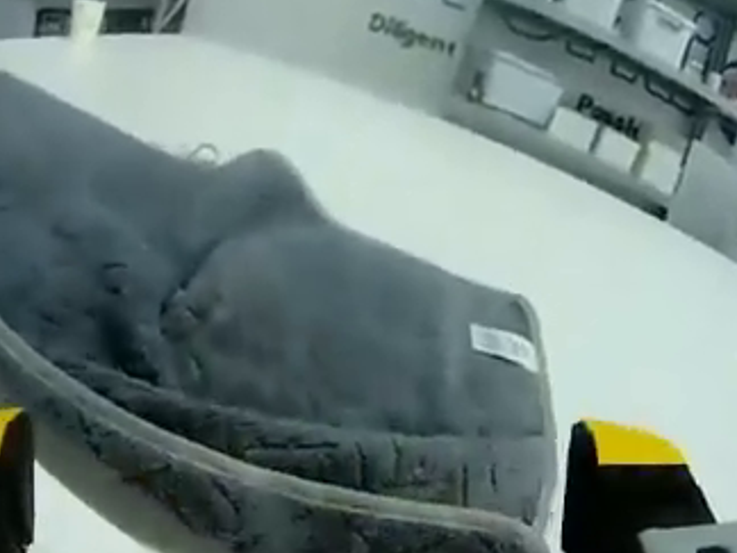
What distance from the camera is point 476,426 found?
9.36 inches

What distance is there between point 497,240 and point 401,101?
2333 millimetres

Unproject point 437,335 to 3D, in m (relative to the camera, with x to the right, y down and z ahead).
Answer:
(0.044, 0.037, 0.299)

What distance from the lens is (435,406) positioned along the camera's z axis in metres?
0.242

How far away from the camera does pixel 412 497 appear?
17.5cm

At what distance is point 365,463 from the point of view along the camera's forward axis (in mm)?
171

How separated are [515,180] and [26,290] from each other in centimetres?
74.3

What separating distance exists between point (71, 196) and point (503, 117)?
2.144 meters

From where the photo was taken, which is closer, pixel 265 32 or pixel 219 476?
pixel 219 476

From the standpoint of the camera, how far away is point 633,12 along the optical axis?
5.528 feet

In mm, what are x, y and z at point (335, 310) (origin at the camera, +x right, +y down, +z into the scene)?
(-19, 20, 285)

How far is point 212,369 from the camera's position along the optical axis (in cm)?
20.9

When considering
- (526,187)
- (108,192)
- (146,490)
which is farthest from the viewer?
(526,187)

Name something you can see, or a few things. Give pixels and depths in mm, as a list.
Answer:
- folded towel (239,322): 245 mm
- small white label (508,347): 314 mm

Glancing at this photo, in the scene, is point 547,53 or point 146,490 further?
point 547,53

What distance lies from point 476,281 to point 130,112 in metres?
0.404

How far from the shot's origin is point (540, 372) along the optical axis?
1.003ft

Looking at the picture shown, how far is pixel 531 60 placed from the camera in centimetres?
236.4
